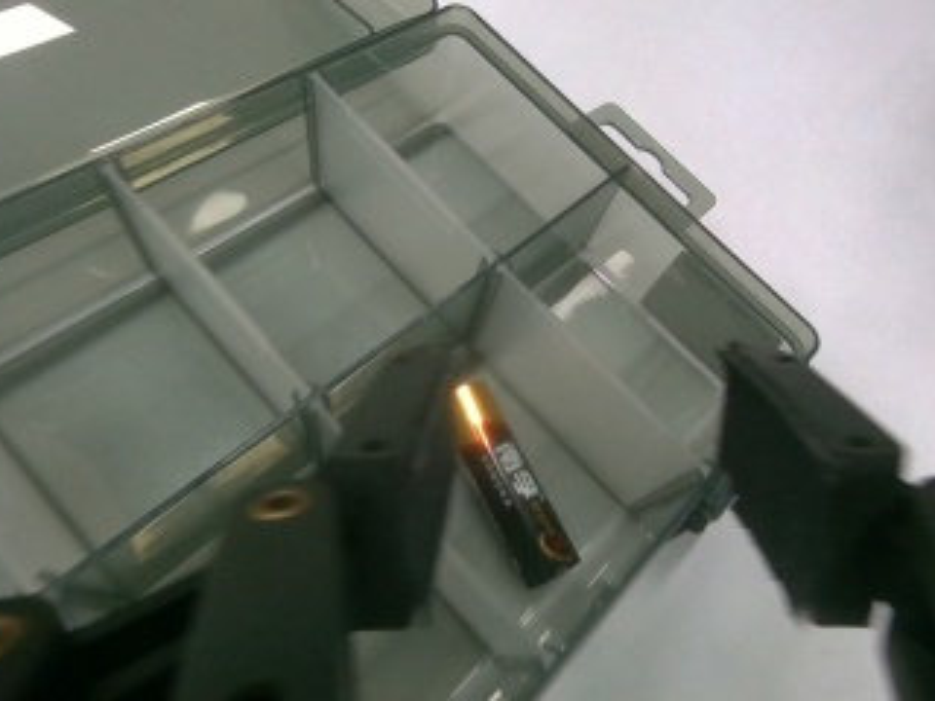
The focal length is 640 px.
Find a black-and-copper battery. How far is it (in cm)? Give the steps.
Location: (512, 495)
Endpoints: (480, 496), (529, 471)
Size in the image = sqrt((529 - 480)**2 + (496 - 471)**2) = 55 px
Real size ~ 1.3 cm
Depth = focal length * real size / size in the image = 640 * 1.3 / 55 = 15.1 cm
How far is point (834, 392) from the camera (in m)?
0.08
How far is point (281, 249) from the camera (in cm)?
16.9
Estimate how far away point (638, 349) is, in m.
0.19
